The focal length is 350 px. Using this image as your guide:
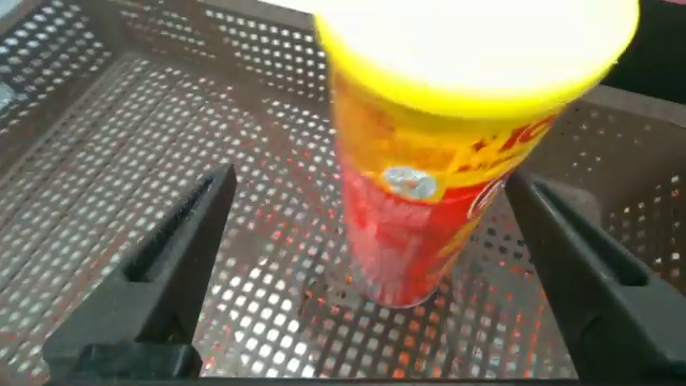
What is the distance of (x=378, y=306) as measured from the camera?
0.23 m

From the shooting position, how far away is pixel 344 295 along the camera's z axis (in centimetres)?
22.9
